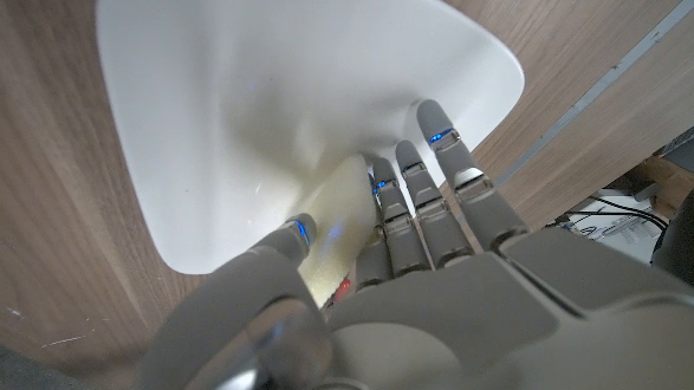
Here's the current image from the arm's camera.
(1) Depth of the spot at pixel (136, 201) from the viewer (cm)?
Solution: I'd estimate 16.8 centimetres.
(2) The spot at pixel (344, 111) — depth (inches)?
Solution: The camera is 5.8 inches from the spot at pixel (344, 111).
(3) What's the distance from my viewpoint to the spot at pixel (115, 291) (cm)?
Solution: About 23.7 centimetres.
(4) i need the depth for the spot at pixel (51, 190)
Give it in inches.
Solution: Maybe 5.8 inches.
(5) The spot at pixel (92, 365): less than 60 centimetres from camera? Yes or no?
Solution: yes
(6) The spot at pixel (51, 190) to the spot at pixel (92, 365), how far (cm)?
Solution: Estimated: 35.8 centimetres.
